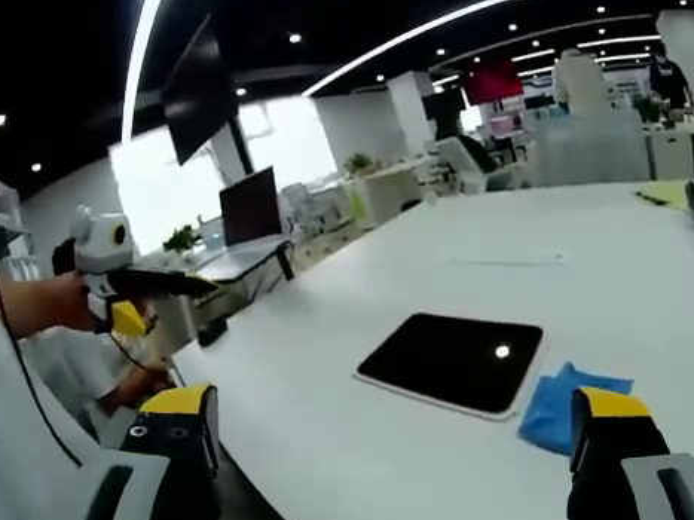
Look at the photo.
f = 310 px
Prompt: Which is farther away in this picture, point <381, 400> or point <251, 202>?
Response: point <251, 202>

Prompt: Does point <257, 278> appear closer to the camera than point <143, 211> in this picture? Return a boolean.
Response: true

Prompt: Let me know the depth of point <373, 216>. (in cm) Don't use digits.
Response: four hundred seven centimetres

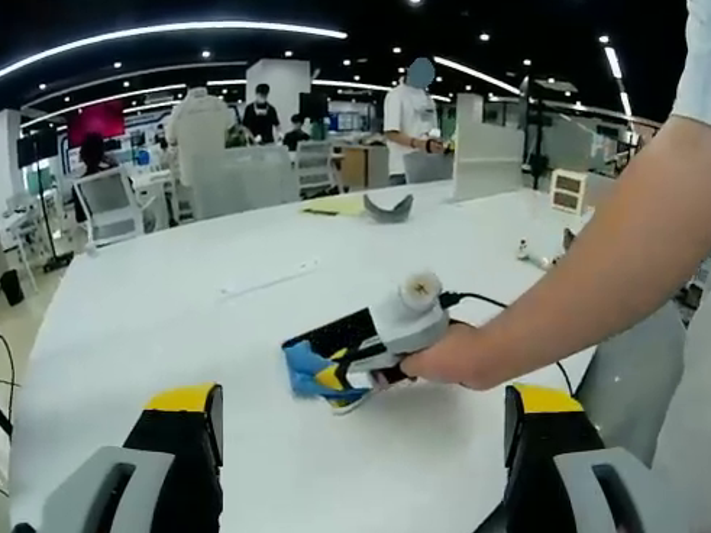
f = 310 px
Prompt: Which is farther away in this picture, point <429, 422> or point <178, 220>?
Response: point <178, 220>

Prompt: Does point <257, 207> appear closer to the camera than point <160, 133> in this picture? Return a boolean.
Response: true

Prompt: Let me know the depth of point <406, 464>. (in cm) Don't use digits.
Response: twenty-eight centimetres

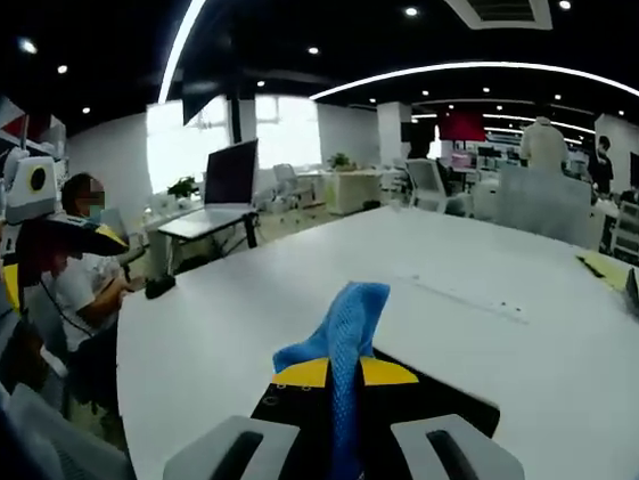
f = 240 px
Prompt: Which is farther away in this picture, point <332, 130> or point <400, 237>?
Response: point <332, 130>

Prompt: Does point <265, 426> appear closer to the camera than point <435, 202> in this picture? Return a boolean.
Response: true

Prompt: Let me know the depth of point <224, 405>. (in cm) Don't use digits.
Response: twenty-three centimetres

